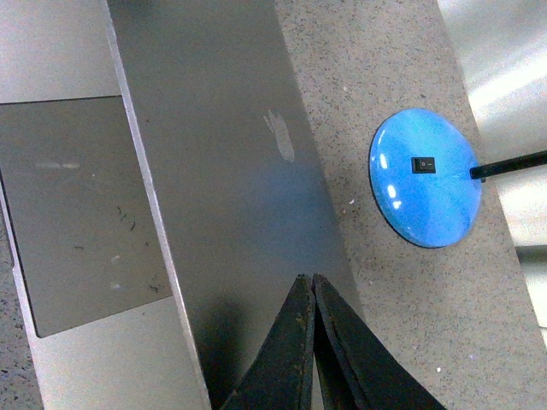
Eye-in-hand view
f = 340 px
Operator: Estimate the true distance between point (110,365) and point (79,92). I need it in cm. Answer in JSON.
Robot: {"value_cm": 16.9}
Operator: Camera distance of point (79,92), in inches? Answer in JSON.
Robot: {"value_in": 8.5}
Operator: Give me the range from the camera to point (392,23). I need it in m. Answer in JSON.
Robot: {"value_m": 0.364}
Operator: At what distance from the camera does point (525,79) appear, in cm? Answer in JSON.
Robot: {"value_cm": 34.2}
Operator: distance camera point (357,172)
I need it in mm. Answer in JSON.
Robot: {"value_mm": 305}
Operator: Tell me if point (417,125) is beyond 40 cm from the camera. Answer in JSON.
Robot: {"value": false}
